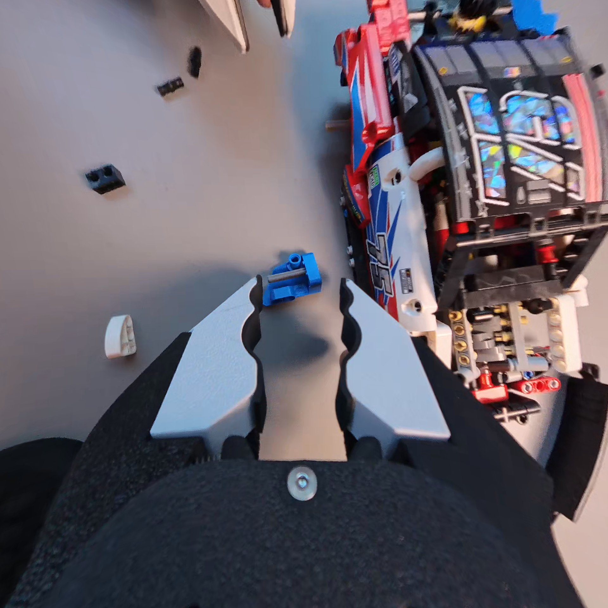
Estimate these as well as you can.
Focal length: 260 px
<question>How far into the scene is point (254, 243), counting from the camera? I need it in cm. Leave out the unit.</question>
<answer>16.4</answer>
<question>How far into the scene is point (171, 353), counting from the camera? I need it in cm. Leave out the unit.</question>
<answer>8.4</answer>
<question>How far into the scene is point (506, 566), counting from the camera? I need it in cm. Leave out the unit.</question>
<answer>4.0</answer>
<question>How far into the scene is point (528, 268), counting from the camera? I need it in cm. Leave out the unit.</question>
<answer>12.1</answer>
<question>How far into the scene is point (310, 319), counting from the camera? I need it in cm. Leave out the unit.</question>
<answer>16.5</answer>
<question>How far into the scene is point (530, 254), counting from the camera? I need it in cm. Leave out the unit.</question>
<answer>12.9</answer>
